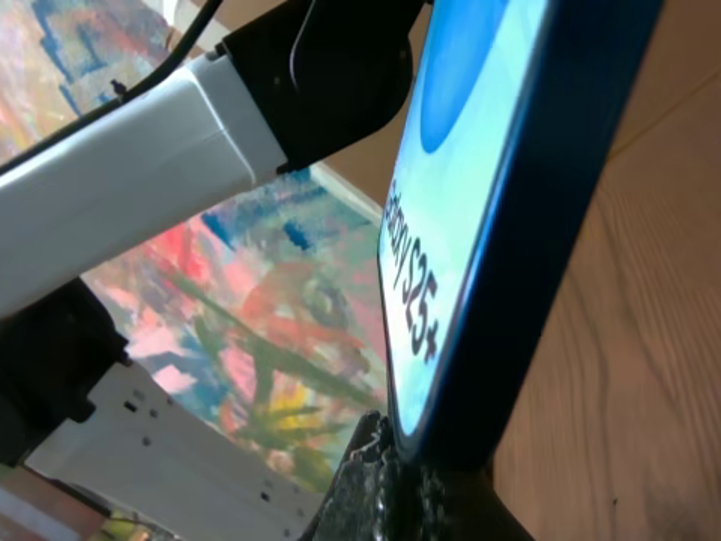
Depth ordering question: the surface at (x=326, y=268) in front of the surface at (x=20, y=257) relative to the camera?
(A) No (B) Yes
A
Compute the depth of the surface at (x=158, y=277) in camera coordinates.
(A) 1.061 metres (B) 0.697 metres (C) 1.613 metres
A
Guess how far the surface at (x=397, y=131) is from the lens.
(A) 1.525 metres (B) 0.737 metres
B
If I'm looking through this camera, how far away is the surface at (x=275, y=350)?
(A) 1.113 metres (B) 0.580 metres (C) 0.302 metres
A
Tell me the distance between the camera and the surface at (x=343, y=193).
(A) 0.517 metres (B) 1.336 metres (C) 0.831 metres
C
